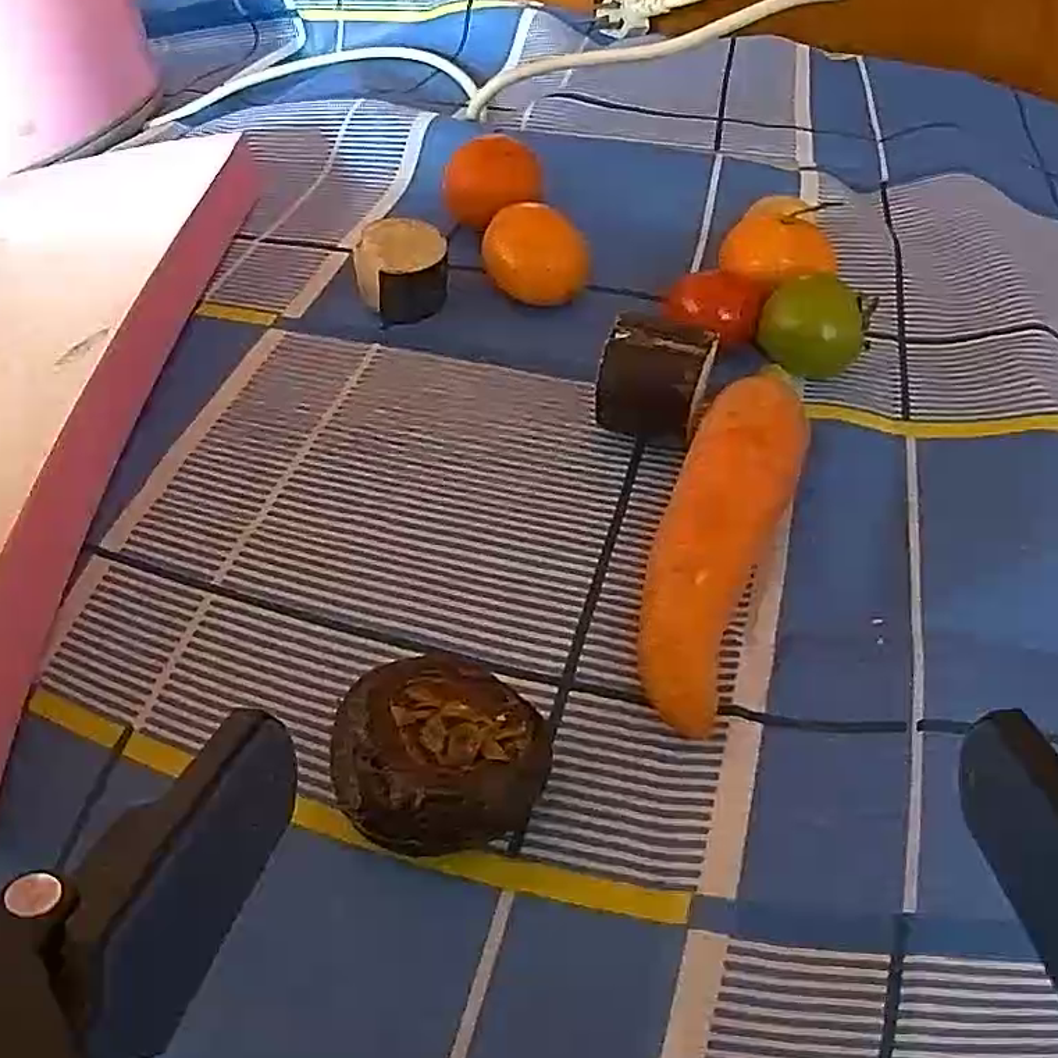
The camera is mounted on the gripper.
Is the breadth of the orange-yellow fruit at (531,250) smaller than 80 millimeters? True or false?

true

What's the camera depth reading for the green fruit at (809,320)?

The estimated depth of the green fruit at (809,320) from the camera is 259 millimeters.

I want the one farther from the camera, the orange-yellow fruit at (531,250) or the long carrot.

Of the pair the orange-yellow fruit at (531,250) and the long carrot, the one farther out is the orange-yellow fruit.

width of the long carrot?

The long carrot is roughly 24 millimeters across.

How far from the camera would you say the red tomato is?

Seen from the camera, the red tomato lies at a depth of 270 millimeters.

